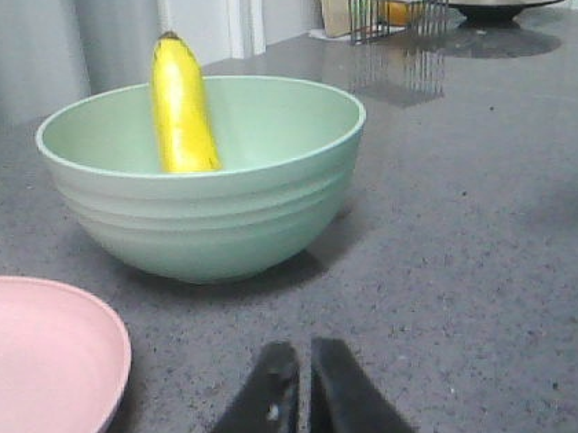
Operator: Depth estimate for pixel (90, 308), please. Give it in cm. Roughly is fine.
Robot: It's 35 centimetres away.
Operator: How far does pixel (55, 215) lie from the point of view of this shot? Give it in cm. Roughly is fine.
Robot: The camera is 51 centimetres from pixel (55, 215).
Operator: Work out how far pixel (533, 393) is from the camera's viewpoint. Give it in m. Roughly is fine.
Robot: About 0.32 metres from the camera.
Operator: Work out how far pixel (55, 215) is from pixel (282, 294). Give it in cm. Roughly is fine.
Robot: Just about 21 centimetres.
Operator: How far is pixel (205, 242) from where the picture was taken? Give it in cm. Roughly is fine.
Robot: Estimated at 35 centimetres.
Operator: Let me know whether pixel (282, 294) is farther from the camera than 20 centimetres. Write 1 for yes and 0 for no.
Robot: 1
